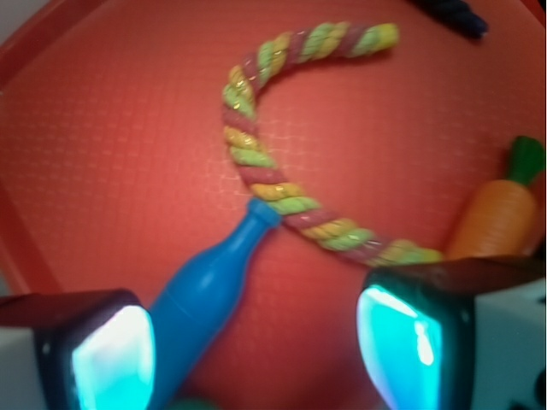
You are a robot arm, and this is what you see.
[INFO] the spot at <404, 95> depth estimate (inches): 6
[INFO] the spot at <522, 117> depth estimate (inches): 6
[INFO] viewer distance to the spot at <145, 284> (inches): 6
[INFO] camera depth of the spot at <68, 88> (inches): 7
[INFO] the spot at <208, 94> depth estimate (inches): 6
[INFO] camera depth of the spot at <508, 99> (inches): 6
